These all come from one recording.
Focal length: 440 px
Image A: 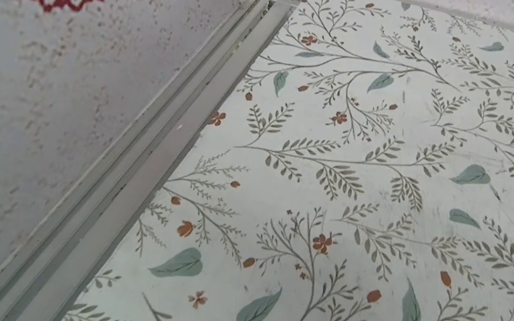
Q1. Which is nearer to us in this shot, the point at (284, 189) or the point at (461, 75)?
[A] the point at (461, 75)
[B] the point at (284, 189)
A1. [B] the point at (284, 189)

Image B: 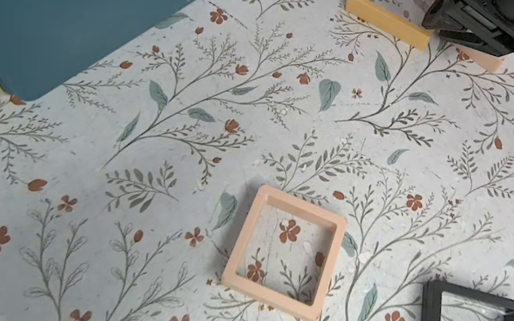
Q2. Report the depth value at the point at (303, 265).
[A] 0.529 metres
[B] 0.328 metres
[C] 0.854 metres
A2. [B] 0.328 metres

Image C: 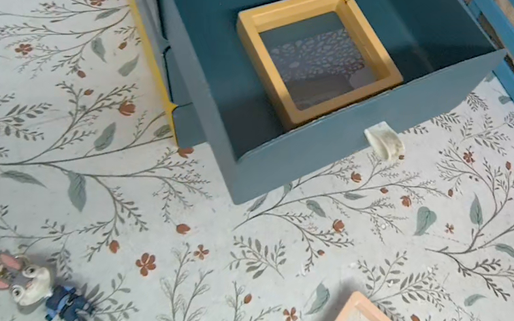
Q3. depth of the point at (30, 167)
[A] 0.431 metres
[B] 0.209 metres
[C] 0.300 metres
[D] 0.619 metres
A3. [A] 0.431 metres

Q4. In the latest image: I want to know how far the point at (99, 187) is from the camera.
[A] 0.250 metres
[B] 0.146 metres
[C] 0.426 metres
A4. [C] 0.426 metres

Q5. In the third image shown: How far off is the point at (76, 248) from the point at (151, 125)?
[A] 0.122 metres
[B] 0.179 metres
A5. [A] 0.122 metres

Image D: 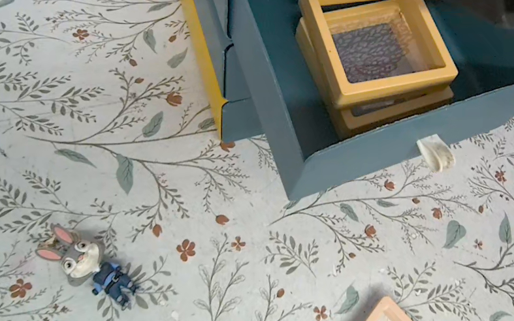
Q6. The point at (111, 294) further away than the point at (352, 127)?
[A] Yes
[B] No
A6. [A] Yes

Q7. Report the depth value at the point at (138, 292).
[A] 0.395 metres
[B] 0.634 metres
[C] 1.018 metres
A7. [A] 0.395 metres

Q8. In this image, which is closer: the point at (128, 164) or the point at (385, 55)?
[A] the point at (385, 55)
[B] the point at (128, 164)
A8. [A] the point at (385, 55)

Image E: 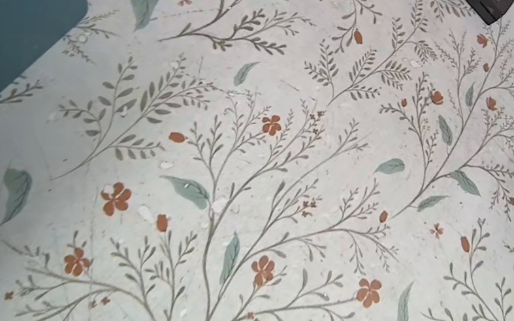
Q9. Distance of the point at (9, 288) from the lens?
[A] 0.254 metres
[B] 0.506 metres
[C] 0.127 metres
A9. [A] 0.254 metres

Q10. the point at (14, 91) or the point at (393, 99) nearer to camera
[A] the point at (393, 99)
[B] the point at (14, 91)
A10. [B] the point at (14, 91)

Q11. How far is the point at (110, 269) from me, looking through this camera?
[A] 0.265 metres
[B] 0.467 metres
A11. [A] 0.265 metres

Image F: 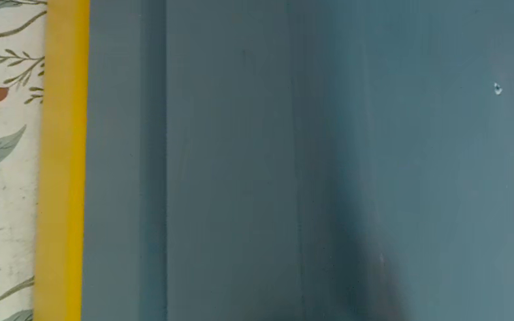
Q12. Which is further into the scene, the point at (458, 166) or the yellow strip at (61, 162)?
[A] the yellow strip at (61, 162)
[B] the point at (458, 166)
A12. [A] the yellow strip at (61, 162)

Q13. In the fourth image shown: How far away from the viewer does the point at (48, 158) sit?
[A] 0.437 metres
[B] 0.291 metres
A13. [A] 0.437 metres

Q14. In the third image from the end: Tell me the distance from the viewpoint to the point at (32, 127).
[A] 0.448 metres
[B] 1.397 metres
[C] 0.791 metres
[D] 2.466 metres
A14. [A] 0.448 metres

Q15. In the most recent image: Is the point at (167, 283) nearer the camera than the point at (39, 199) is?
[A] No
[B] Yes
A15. [B] Yes

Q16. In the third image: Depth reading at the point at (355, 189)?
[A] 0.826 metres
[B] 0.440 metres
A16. [B] 0.440 metres

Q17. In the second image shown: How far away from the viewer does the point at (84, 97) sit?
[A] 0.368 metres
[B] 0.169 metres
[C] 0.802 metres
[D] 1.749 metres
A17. [A] 0.368 metres

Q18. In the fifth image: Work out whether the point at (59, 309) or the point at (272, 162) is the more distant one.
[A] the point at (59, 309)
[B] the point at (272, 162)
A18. [B] the point at (272, 162)

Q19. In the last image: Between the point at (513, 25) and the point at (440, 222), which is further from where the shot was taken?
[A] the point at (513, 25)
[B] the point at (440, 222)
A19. [A] the point at (513, 25)

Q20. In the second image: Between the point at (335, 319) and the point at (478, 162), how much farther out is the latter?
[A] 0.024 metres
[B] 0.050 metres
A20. [B] 0.050 metres

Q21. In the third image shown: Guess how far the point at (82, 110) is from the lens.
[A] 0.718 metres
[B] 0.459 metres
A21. [B] 0.459 metres

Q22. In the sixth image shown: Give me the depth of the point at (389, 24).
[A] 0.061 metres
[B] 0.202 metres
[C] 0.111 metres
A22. [C] 0.111 metres

